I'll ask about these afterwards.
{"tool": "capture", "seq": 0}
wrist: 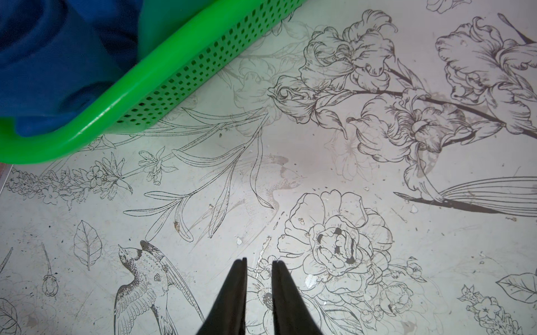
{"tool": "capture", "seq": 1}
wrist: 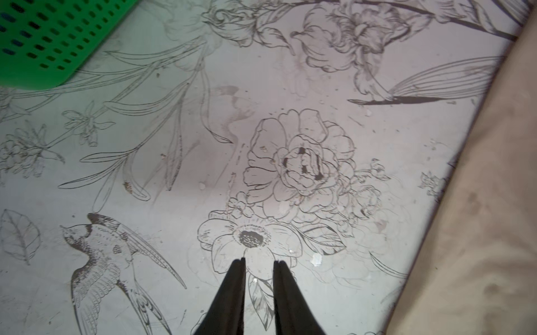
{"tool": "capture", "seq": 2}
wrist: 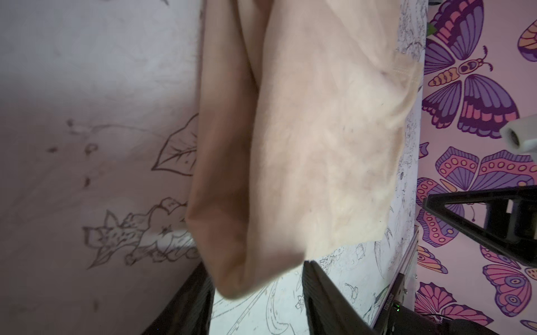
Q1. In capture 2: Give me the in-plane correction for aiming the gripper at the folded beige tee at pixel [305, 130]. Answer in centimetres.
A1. right 2.0, then up 6.2

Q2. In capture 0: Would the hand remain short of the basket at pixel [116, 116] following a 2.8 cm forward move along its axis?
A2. Yes

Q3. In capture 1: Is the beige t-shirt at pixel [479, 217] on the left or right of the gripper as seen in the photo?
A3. right

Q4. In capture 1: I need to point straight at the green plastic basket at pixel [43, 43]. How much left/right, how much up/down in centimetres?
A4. left 14.9, then up 9.9

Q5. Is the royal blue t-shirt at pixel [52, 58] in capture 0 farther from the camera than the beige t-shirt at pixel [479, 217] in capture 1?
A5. No

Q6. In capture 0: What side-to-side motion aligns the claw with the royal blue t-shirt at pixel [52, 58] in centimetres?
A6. left 8.4

